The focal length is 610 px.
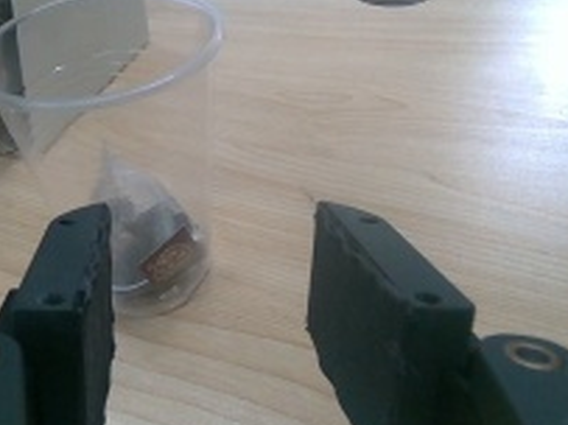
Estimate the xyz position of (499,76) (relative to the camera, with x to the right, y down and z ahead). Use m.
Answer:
(0.102, -0.066, 0.323)

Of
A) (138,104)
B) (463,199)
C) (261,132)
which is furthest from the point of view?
(261,132)

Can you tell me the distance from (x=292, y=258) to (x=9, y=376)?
17.2 cm

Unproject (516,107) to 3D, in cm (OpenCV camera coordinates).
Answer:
(10.3, -4.8, 30.2)

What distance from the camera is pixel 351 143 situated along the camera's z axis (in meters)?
0.283

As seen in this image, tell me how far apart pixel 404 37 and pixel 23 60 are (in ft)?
0.768

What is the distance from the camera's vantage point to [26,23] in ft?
0.586

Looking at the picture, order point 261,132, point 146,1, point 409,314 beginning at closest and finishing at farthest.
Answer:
point 409,314, point 146,1, point 261,132

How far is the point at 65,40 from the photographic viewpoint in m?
0.193

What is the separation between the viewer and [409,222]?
24.6 centimetres

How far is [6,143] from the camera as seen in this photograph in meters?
0.269

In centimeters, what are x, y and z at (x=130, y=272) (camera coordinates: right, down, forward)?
(-5.0, 2.0, 19.3)

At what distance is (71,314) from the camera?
70 mm

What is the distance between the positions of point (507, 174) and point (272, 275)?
109 mm

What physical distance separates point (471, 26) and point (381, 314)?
0.316 metres

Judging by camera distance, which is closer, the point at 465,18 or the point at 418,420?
the point at 418,420

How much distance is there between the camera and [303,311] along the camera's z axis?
0.212m

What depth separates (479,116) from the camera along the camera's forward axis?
0.977 ft

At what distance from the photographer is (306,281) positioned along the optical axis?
0.223 metres

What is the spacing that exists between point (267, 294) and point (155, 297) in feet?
0.131

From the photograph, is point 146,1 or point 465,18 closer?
point 146,1

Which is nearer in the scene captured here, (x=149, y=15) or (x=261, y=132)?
(x=149, y=15)

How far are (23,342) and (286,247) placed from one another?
6.63 inches
